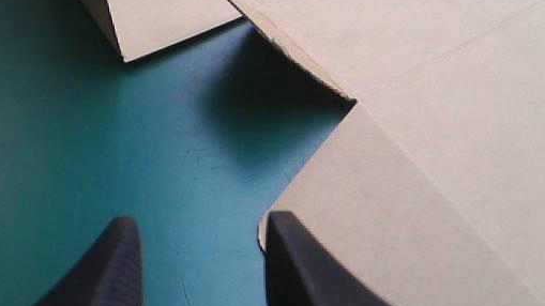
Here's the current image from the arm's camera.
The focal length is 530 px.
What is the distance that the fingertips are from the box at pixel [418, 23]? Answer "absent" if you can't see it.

29.2 cm.

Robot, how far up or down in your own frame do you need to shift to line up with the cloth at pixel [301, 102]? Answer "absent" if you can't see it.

absent

